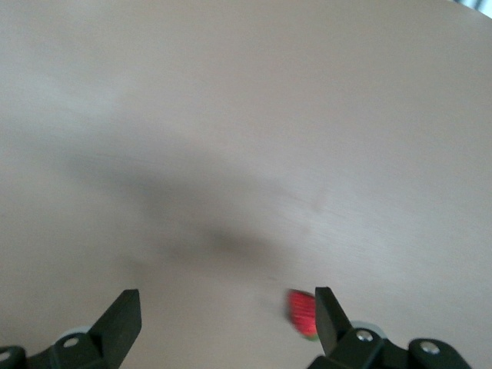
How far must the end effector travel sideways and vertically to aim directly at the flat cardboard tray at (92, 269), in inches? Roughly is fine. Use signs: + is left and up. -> flat cardboard tray not found
